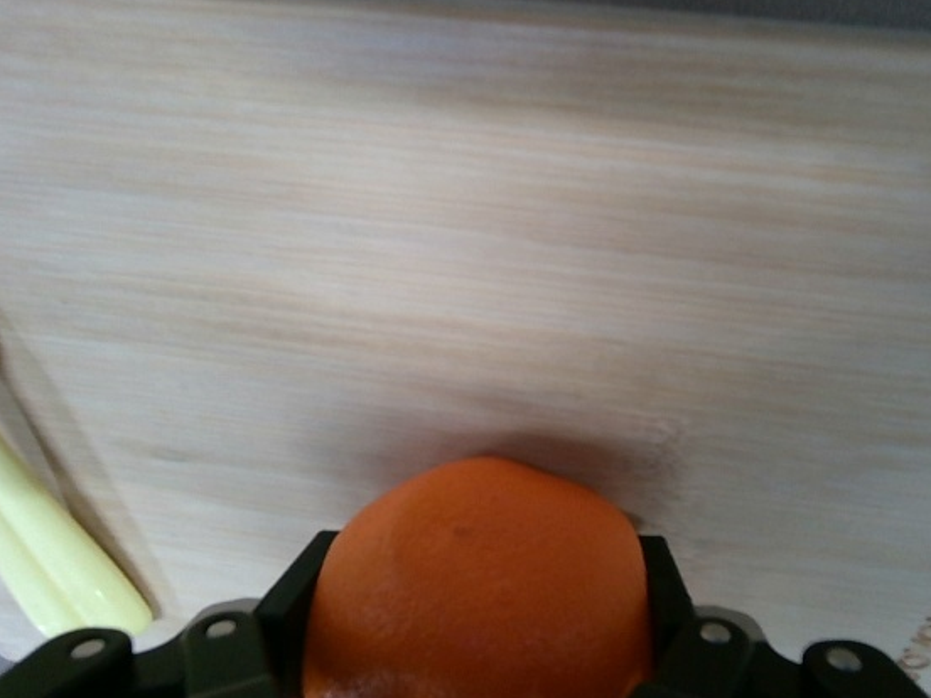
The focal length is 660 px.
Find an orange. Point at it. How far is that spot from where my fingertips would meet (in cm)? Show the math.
Where the fingertips would meet: at (490, 583), depth ~ 16.4 cm
Orange: at (479, 602), depth ~ 11.2 cm
Ahead = object depth - fingertip depth = 11.2 - 16.4 = -5.2 cm
Right of the fingertips ~ 0.1 cm
Down from the fingertips ~ -1.6 cm
Distance = sqrt(ahead**2 + right**2 + down**2) = sqrt((-5.2)**2 + 0.1**2 + (-1.6)**2) = 5.4 cm
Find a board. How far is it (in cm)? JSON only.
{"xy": [326, 245], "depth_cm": 12.3}
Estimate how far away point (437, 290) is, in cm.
12.5
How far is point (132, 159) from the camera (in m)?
0.119
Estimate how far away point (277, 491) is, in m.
0.166
